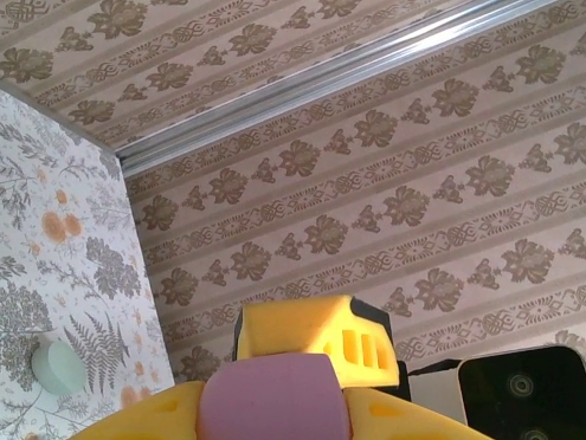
the depth at the spot at (x=399, y=173)? I need it in centimetres. Leave out the unit.
76.2

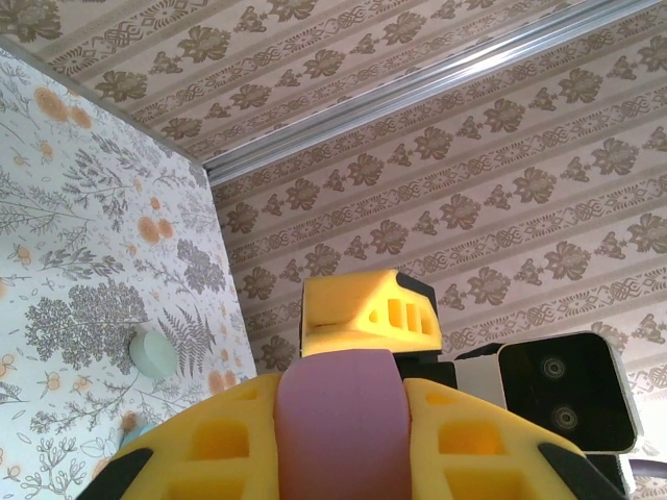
the depth at the spot at (x=630, y=206)? I need it in centimetres. Leave out the unit.
66.8

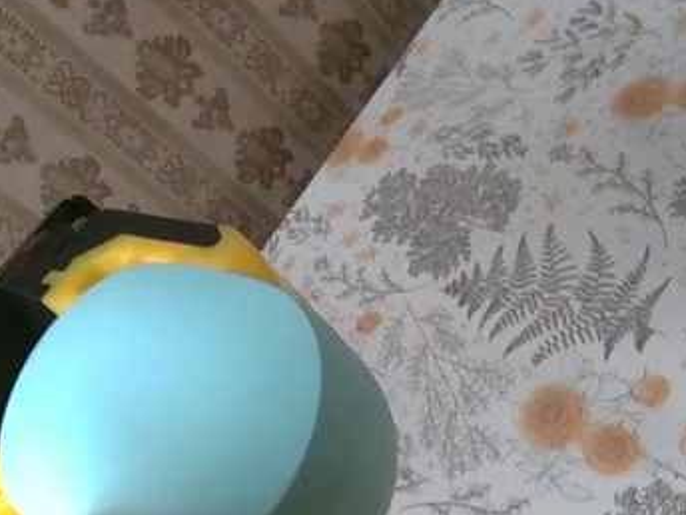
the depth at the spot at (x=320, y=328)? I need it in centimetres. Leave out the unit.
9.4

